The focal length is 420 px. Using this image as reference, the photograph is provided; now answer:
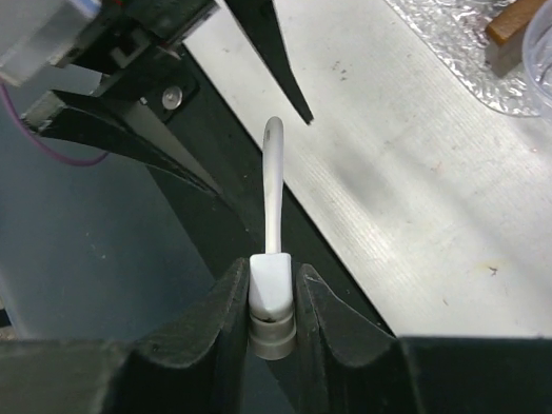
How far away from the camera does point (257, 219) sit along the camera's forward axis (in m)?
0.461

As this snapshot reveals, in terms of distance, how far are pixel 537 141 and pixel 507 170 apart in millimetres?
32

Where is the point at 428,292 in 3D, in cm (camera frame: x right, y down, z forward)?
(14.0, 7.8, 37.6)

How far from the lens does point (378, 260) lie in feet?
1.307

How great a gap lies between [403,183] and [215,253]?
0.743ft

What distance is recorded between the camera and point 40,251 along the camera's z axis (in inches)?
25.07

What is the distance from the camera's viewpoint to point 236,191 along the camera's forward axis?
476 mm

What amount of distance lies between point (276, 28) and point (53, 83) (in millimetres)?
552

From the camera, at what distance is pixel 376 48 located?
0.408m

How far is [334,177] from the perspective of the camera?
42.3cm

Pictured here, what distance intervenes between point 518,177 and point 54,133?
0.345 m

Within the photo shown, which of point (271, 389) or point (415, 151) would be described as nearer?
point (415, 151)

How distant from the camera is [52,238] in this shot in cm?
62.4

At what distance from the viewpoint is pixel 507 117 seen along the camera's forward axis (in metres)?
0.353

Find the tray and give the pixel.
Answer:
[425, 10]

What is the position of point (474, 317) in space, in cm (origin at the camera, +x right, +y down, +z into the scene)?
(17.4, 9.7, 35.7)

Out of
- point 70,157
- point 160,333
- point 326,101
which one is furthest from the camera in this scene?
point 70,157
